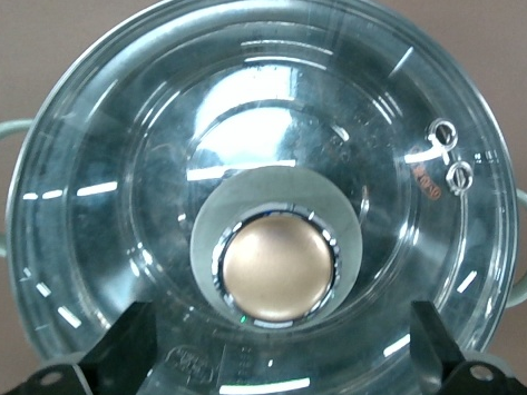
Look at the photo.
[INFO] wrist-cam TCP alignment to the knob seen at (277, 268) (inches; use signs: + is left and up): 0.0, 0.9
